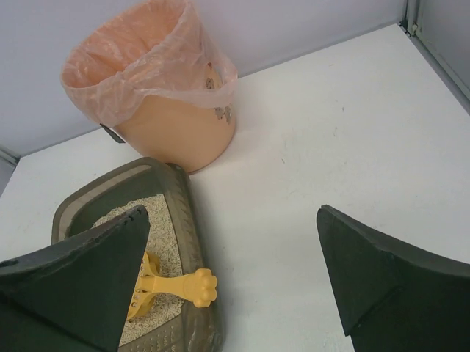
Operator: Nudging the beige litter at (162,243) sideways with fingers on its right side in the camera's view: toward the gripper or away from the gripper?
Robot: away from the gripper
Operator: To bring the beige litter at (162,243) within the gripper's grasp, should the gripper travel toward the camera image's left side?
Robot: yes
